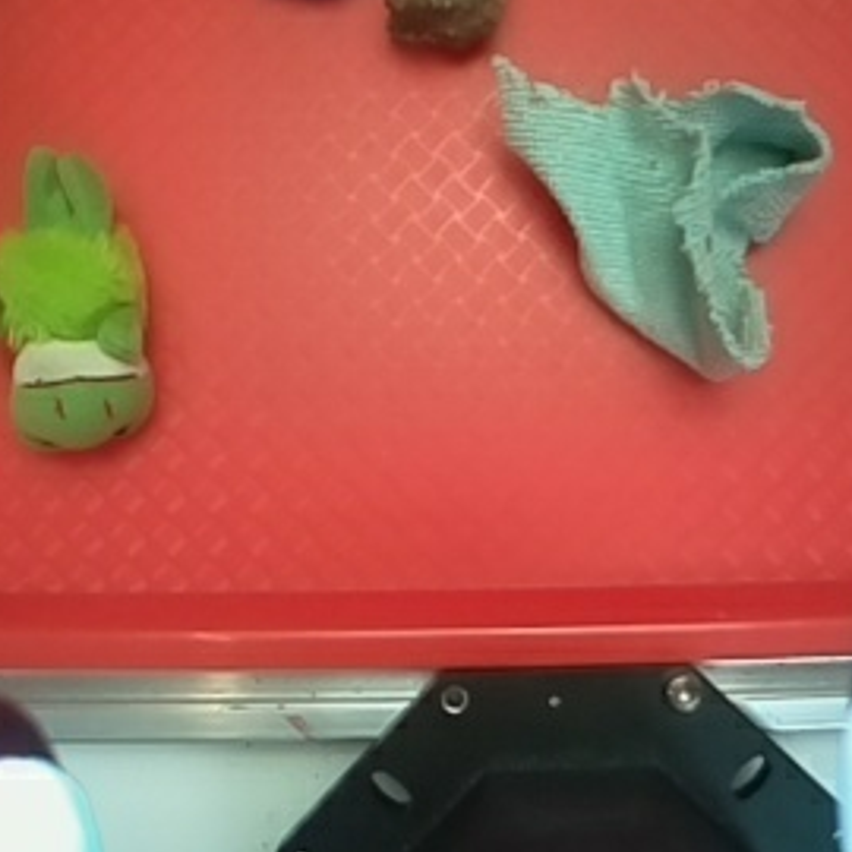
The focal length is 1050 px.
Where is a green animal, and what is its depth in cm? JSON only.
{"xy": [67, 288], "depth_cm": 25.4}
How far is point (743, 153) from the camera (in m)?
0.26
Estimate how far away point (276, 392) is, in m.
0.28
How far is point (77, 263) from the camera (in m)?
0.26
